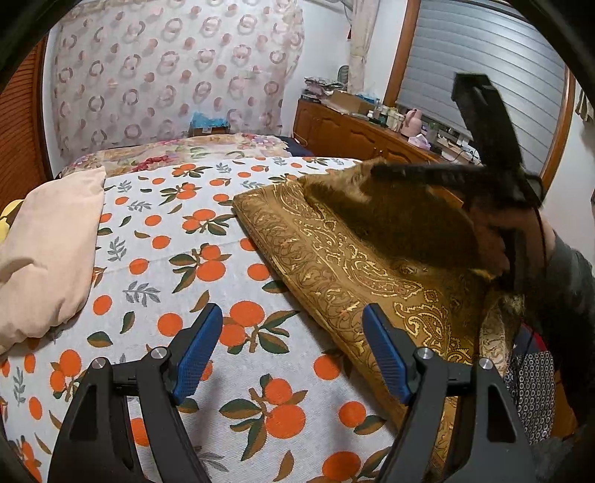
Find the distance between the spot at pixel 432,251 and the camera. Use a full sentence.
Measured from the camera, the spot at pixel 432,251 is 219 millimetres away.
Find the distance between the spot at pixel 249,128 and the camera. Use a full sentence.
Measured from the camera, the spot at pixel 249,128 is 1904 millimetres away.
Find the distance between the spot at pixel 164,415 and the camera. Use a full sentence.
Measured from the camera, the spot at pixel 164,415 is 45 millimetres away.
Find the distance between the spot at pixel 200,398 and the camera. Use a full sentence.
Measured from the camera, the spot at pixel 200,398 is 117 millimetres away.
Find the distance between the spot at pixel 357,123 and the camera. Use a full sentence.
Measured from the camera, the spot at pixel 357,123 is 1470 millimetres away.
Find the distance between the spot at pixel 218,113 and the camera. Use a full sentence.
Measured from the camera, the spot at pixel 218,113 is 1678 millimetres away.
